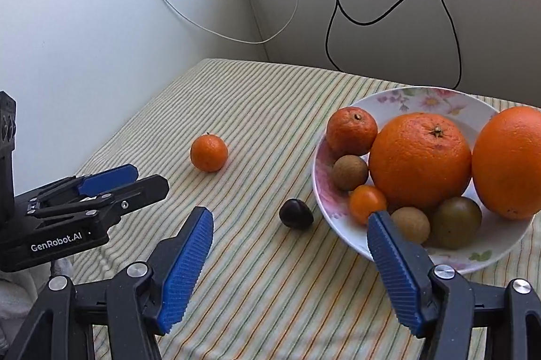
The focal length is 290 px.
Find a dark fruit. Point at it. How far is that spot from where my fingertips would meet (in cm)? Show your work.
Where the fingertips would meet: pixel (289, 219), depth ≈ 12.9 cm
Dark fruit: pixel (296, 213), depth ≈ 19.9 cm
Forward = object depth − fingertip depth = 19.9 − 12.9 = 7.0 cm
Right of the fingertips ≈ 0.5 cm
Down from the fingertips ≈ 1.6 cm
Distance = √(forward² + right² + down²) = √(7.0² + 0.5² + 1.6²) = 7.2 cm
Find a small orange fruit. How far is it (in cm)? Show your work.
Pixel: (366, 204)
Opposite edges: (350, 215), (380, 191)
Span in pixels = √((380 − 350)² + (215 − 191)²) = 38 px
Real span ≈ 2.3 cm
Distance = focal length × real span ÷ span in pixels = 290 × 2.3 ÷ 38 = 17.6 cm
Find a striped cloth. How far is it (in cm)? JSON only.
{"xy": [286, 313], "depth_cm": 16.0}
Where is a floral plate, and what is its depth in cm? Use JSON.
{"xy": [431, 97], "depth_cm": 23.8}
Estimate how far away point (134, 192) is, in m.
0.170
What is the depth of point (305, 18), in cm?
52.2
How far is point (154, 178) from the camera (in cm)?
18.4
